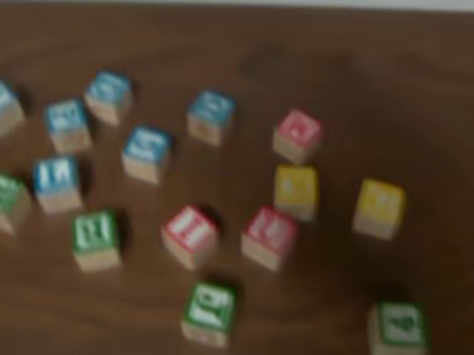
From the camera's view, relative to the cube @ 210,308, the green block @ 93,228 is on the left.
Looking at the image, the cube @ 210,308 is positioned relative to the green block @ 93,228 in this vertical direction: down.
